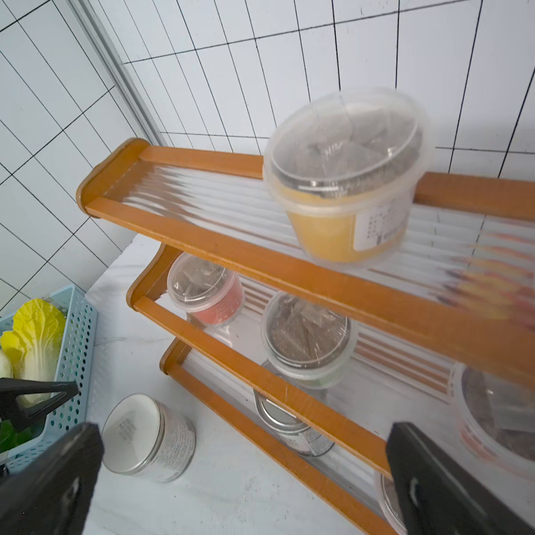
Left or right of the gripper: the tin can at (x=147, y=435)?
Answer: left
Would moving the gripper 0.4m in its pointing direction leave it still before the tin can at (x=147, y=435)? Yes or no?
Answer: no
